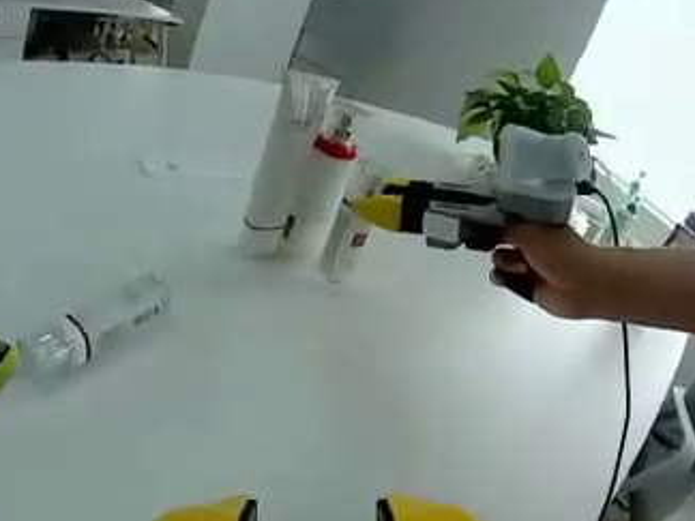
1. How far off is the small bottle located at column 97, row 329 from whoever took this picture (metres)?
About 0.259 m
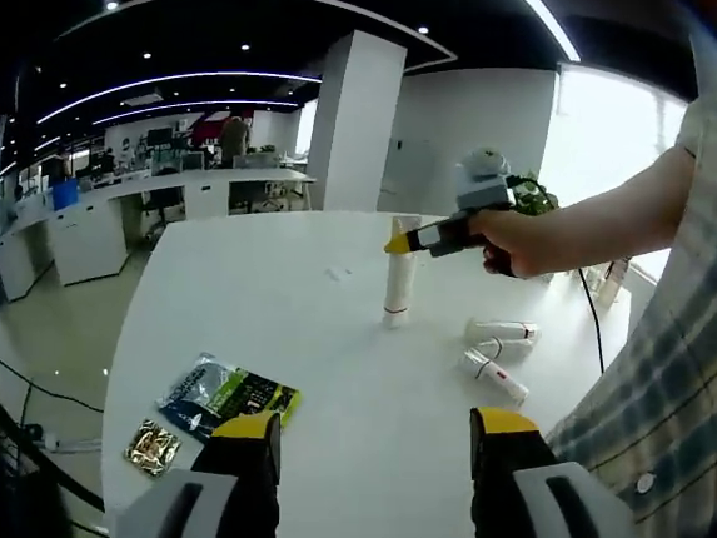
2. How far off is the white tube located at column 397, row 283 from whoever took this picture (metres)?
About 0.402 m
